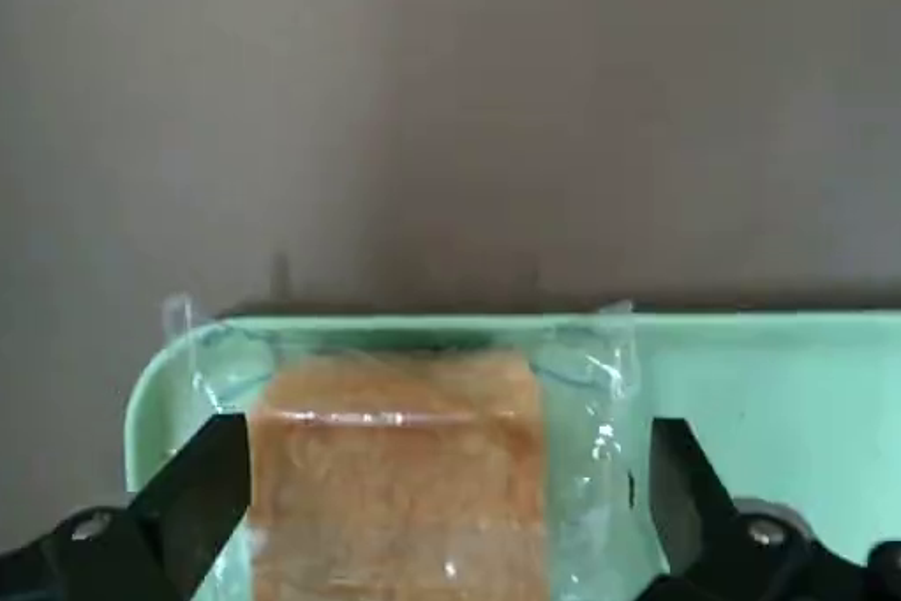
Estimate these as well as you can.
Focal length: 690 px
Query: Lateral offset direction of the bread pack at [395, 453] relative to the TCP: left or right? Format: JSON
Result: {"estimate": "left"}
